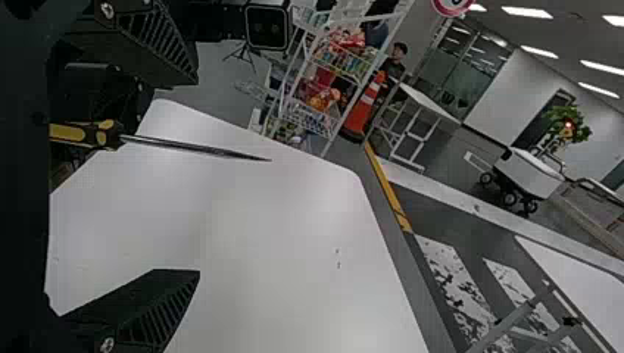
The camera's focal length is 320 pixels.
Operator: Work out how far the point at (526, 122) is from the camera's viewpoint.
a. 3.28 m
b. 1.66 m
c. 6.47 m
Robot: c
Operator: What's the camera's distance to the point at (580, 196)?
a. 1.22 m
b. 2.68 m
c. 5.87 m
d. 12.85 m
Robot: c
Operator: What distance separates the point at (359, 281) from the point at (436, 162)?
a. 8.37 m
b. 16.21 m
c. 4.32 m
d. 31.40 m
Robot: c
Operator: From this vantage point, how far off is the point at (509, 141)?
a. 6.63 m
b. 3.04 m
c. 1.39 m
Robot: a
Operator: From where this photo was taken, how far away is the point at (557, 303)?
a. 2.60 m
b. 5.41 m
c. 1.25 m
Robot: a
Operator: Which one is more in the foreground, the point at (436, 162) or the point at (527, 325)?
a. the point at (436, 162)
b. the point at (527, 325)
Robot: b
Operator: So how far is the point at (557, 303) from the point at (580, 196)?
a. 1.27 m
b. 1.93 m
c. 4.43 m
d. 2.92 m
Robot: c
